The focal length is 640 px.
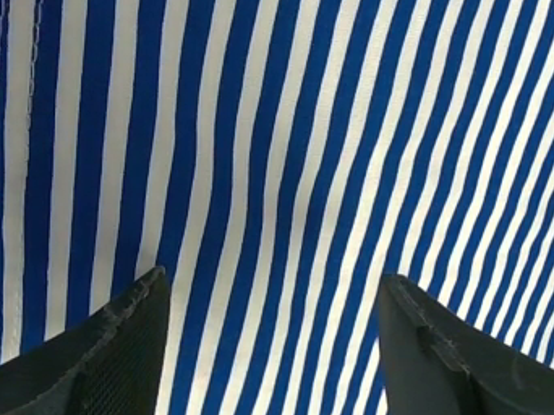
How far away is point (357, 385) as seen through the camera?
0.194 metres

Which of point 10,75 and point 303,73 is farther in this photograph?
point 303,73

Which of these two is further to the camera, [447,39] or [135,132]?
[447,39]

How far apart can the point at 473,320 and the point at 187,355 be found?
0.097 m

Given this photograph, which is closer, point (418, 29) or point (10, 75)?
point (10, 75)

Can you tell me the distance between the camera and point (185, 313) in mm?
157

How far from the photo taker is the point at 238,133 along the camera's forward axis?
0.467 feet

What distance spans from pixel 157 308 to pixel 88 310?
22 mm

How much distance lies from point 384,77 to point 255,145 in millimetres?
36

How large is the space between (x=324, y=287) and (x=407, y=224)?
0.029 meters

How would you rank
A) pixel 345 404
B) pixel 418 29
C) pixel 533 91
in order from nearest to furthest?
pixel 418 29 < pixel 533 91 < pixel 345 404

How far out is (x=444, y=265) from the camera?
0.189 meters

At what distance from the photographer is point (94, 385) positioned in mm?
89

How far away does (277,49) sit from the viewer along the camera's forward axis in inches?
5.45

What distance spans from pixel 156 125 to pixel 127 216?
0.021 metres

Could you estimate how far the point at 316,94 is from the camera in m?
0.147

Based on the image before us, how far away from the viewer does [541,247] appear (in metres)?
0.203

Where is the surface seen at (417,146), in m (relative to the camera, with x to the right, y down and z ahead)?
(0.037, -0.016, 0.166)

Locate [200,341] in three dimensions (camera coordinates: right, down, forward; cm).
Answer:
(-2.0, 3.4, 16.3)

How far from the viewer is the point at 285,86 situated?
14.3cm

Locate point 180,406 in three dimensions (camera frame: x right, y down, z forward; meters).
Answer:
(-0.026, 0.053, 0.170)

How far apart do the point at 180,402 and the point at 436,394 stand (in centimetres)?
9.4

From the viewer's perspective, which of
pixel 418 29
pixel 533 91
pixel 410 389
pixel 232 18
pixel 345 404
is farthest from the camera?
pixel 345 404
